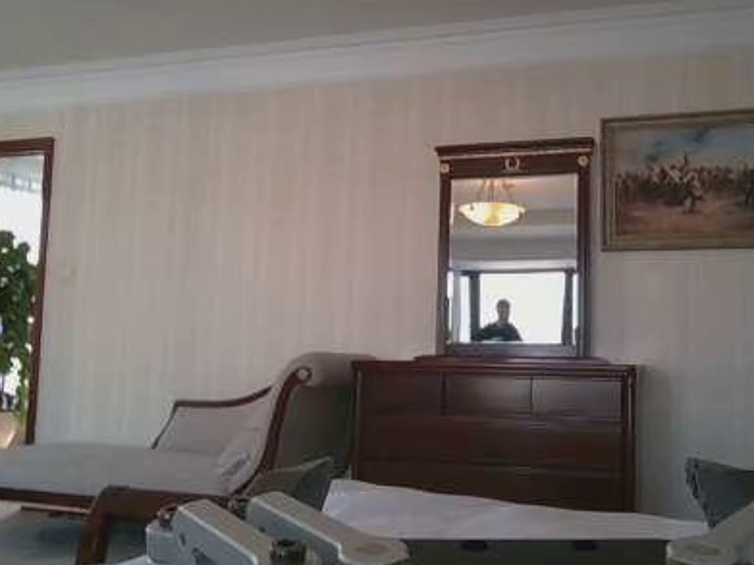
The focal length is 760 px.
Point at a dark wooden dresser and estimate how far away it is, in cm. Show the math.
Pixel: (492, 432)
Endpoints: (355, 418), (635, 437)
Apparent size = √((635 − 355)² + (437 − 418)²) = 281 px
Actual size ≈ 113.2 cm
Depth = focal length × actual size ÷ apparent size = 760 × 113.2 ÷ 281 = 306.2 cm
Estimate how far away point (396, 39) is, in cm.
369.4
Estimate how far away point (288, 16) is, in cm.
352.9
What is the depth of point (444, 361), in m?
3.040
